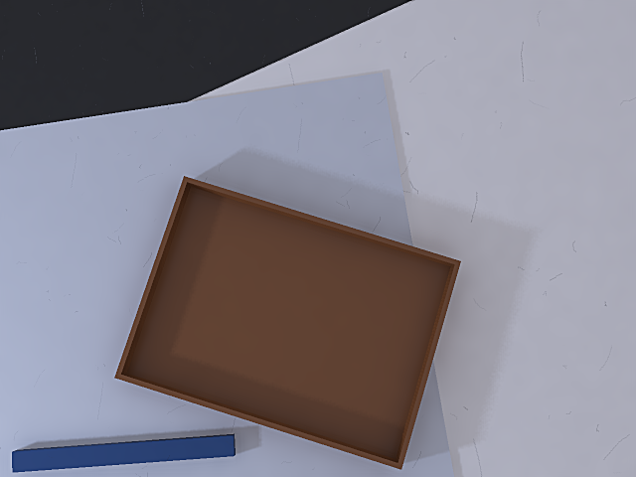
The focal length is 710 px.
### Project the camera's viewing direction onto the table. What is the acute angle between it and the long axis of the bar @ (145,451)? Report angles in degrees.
85

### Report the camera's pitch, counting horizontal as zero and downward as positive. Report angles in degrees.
82

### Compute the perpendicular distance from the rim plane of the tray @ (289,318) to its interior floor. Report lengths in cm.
2

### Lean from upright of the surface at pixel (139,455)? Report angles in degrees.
90

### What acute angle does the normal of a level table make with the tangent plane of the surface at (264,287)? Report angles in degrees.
90

